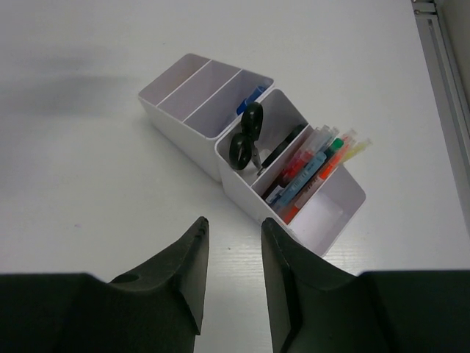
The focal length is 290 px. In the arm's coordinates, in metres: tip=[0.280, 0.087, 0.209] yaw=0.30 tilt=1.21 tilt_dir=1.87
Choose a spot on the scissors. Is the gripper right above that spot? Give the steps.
Scissors: pixel (245, 136)
Where the gripper would land: (238, 262)
Gap right in the picture ≈ 0.008 m
Gap up in the picture ≈ 0.094 m
Picture right, in the arm's axes = (cos(yaw), sin(yaw)) = (cos(0.30), sin(0.30)) = (0.955, 0.296)
Picture up, in the arm's axes = (-sin(yaw), cos(yaw)) = (-0.296, 0.955)
Move = gap right × picture right + gap up × picture up = 0.008 × (0.955, 0.296) + 0.094 × (-0.296, 0.955) = (-0.020, 0.092) m
Goal = tip + move = (0.280, 0.087) + (-0.020, 0.092) = (0.260, 0.179) m
Distance to move = √((-0.020)² + 0.092²) = 0.094 m
Lined up (within 0.02 m)? 0.094 ≥ 0.02, so no
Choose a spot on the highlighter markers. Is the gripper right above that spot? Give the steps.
Highlighter markers: pixel (316, 165)
Where the gripper would land: (238, 262)
Gap right in the picture ≈ 0.080 m
Gap up in the picture ≈ 0.082 m
Picture right, in the arm's axes = (cos(yaw), sin(yaw)) = (cos(0.30), sin(0.30)) = (0.955, 0.296)
Picture up, in the arm's axes = (-sin(yaw), cos(yaw)) = (-0.296, 0.955)
Move = gap right × picture right + gap up × picture up = 0.080 × (0.955, 0.296) + 0.082 × (-0.296, 0.955) = (0.052, 0.102) m
Goal = tip + move = (0.280, 0.087) + (0.052, 0.102) = (0.332, 0.189) m
Distance to move = √(0.052² + 0.102²) = 0.114 m
Lined up (within 0.02 m)? 0.114 ≥ 0.02, so no
